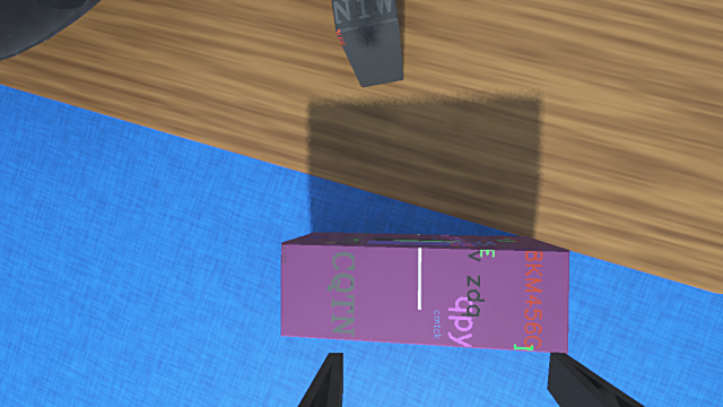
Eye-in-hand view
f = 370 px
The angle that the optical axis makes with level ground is 82 degrees.
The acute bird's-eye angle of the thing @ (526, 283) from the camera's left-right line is 1 degree.
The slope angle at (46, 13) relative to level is 43 degrees.
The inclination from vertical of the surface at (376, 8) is 90 degrees.
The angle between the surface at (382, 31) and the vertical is 0 degrees.
